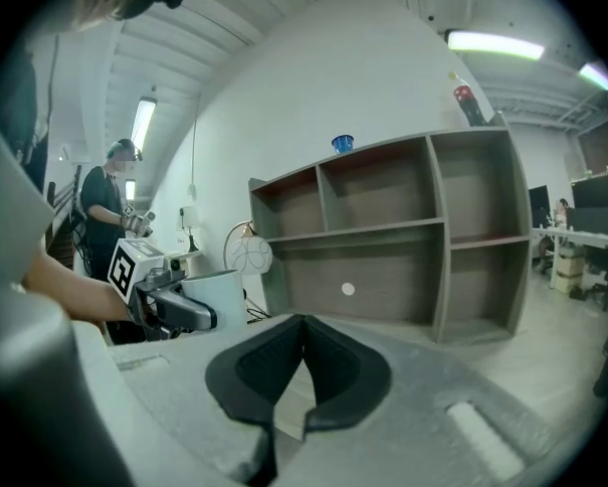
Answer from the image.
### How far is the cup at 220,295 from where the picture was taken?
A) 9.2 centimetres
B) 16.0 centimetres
B)

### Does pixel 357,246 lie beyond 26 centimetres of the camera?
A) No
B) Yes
B)

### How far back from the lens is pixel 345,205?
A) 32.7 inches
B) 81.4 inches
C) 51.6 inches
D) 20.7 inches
D)

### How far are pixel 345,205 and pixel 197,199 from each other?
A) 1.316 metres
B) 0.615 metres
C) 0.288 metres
A)

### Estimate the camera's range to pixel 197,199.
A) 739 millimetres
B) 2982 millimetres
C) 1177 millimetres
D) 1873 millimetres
C)

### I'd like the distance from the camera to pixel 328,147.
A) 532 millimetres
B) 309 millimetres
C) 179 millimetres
A)

